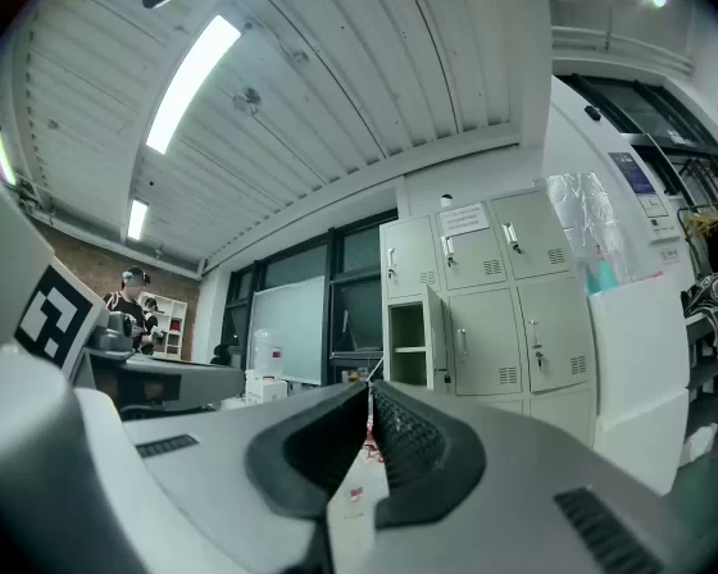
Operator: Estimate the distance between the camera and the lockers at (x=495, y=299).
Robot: Around 2.3 ft.
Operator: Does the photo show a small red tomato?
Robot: no
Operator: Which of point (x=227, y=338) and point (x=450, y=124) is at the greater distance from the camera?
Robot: Point (x=227, y=338), it's more distant.
